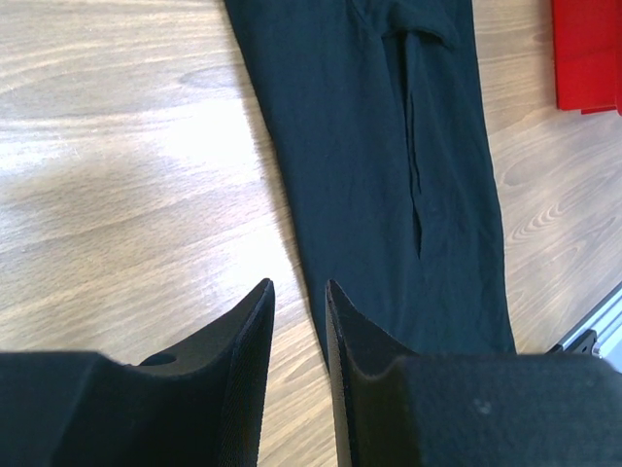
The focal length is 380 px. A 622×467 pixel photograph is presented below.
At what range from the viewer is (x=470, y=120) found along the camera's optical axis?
35.6 cm

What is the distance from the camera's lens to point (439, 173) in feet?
1.129

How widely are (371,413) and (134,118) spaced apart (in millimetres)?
210

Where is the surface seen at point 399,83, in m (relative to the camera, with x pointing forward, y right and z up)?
(0.305, 0.070, 0.125)

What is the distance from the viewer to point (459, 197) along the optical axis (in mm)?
361

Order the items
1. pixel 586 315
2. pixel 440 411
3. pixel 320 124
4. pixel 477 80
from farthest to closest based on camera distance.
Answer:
pixel 586 315
pixel 477 80
pixel 320 124
pixel 440 411

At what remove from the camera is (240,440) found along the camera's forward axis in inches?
3.37

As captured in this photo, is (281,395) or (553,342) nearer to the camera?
(281,395)

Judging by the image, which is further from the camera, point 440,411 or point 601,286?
point 601,286

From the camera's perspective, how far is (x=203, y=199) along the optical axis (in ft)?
0.769

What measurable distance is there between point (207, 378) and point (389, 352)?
0.123 feet

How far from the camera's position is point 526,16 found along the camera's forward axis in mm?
411

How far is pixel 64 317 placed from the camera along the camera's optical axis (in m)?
0.199

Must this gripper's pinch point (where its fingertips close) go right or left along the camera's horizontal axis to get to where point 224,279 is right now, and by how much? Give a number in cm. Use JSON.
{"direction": "left", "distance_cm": 5.2}

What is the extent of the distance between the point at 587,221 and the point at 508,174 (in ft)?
0.748

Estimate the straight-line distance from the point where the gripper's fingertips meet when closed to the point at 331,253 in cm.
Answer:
14.1

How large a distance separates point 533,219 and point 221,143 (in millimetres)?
398

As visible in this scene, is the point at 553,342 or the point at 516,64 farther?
the point at 553,342

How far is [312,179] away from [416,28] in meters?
0.150

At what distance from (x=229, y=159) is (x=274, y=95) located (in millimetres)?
51

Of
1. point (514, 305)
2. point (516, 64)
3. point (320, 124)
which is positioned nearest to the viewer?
point (320, 124)

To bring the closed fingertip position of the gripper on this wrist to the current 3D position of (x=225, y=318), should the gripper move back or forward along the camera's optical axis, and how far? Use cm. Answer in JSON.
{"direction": "back", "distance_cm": 4.6}

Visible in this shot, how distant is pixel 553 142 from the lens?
0.472 m

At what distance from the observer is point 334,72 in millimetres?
269

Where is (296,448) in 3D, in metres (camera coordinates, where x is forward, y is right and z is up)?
(0.294, -0.013, -0.163)

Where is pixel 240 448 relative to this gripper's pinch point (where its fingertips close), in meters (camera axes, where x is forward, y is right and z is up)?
(-0.063, -0.010, -0.029)

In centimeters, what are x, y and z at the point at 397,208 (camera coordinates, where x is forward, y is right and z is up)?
(31.9, 7.0, 2.5)
